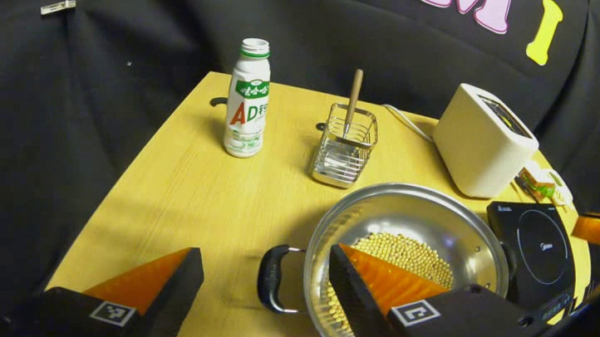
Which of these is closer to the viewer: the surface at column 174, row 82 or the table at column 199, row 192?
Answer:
table at column 199, row 192
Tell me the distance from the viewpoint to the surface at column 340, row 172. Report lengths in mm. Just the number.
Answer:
395
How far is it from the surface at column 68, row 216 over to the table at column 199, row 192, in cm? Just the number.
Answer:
58.8
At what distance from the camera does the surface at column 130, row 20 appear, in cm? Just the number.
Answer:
46.9
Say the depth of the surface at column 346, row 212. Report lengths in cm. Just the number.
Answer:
30.2
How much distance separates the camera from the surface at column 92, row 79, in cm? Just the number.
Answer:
51.8
